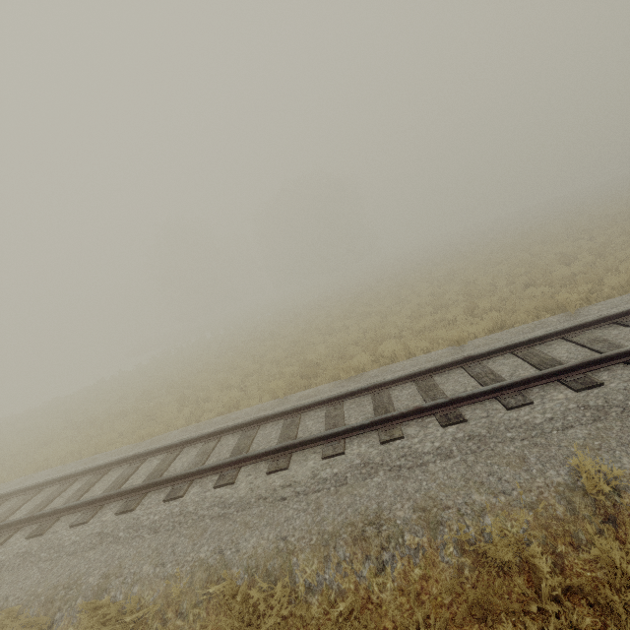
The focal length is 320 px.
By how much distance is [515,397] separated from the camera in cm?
538

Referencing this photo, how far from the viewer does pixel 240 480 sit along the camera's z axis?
19.3 ft

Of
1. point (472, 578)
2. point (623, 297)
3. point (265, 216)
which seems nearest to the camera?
point (472, 578)

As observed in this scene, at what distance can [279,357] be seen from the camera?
14609 millimetres

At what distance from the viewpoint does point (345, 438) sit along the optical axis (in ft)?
19.5

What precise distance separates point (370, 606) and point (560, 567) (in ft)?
6.99

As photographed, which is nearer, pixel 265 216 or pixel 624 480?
pixel 624 480

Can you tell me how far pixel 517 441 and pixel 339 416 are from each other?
3289 millimetres

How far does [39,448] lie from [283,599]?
47.1ft

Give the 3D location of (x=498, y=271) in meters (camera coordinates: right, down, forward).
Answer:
(10.01, -2.39, 17.17)

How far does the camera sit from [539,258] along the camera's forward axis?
1594cm

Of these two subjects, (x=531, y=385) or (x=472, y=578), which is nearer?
(x=472, y=578)

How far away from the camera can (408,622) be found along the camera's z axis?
3.22 m

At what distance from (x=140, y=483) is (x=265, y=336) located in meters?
16.0

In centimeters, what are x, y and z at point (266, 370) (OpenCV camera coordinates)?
(-214, 245, 1386)

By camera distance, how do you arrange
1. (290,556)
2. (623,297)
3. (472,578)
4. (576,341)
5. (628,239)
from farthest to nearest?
(628,239) > (623,297) > (576,341) > (290,556) > (472,578)

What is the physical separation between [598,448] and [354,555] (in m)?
3.46

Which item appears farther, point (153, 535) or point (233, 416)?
point (233, 416)

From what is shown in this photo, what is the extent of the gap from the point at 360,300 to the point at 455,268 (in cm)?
715

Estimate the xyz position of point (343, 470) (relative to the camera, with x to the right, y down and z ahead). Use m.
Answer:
(0.47, 2.59, 5.26)
